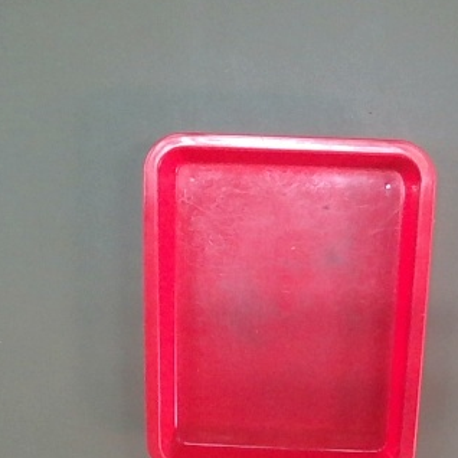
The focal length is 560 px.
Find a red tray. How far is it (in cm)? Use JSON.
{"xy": [288, 244], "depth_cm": 53.9}
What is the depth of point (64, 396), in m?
0.575
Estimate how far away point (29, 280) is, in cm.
55.4
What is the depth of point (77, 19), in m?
0.510
